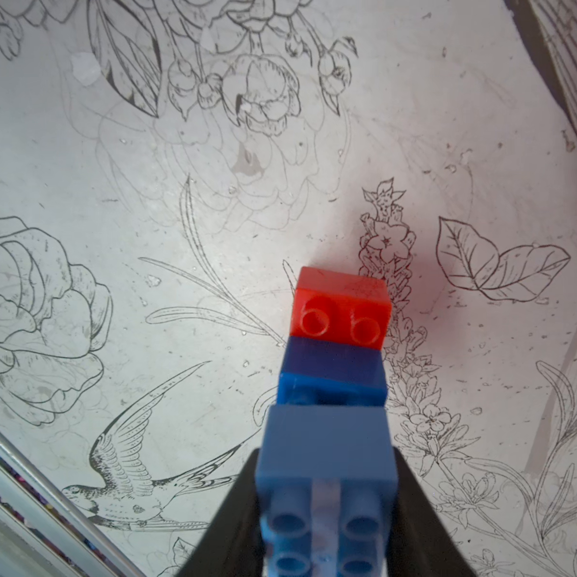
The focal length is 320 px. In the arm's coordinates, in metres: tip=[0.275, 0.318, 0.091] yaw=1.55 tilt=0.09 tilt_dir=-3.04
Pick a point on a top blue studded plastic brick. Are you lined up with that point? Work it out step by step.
Top blue studded plastic brick: pixel (328, 450)
Spot straight below the gripper: (326, 468)
Offset right in the image ≈ 0.001 m
Offset up in the image ≈ 0.020 m
Image right, in the arm's axes = (cos(yaw), sin(yaw)) = (cos(1.55), sin(1.55)) = (0.021, 1.000)
Image up, in the arm's axes = (-sin(yaw), cos(yaw)) = (-1.000, 0.021)
Move = offset right × image right + offset up × image up = 0.001 × (0.021, 1.000) + 0.020 × (-1.000, 0.021) = (-0.020, 0.001) m
New position = tip + move = (0.275, 0.318) + (-0.020, 0.001) = (0.255, 0.319) m
Length of the move = √((-0.020)² + 0.001²) = 0.02002 m
Lined up (within 0.02 m)? 0.02002 ≥ 0.02, so no
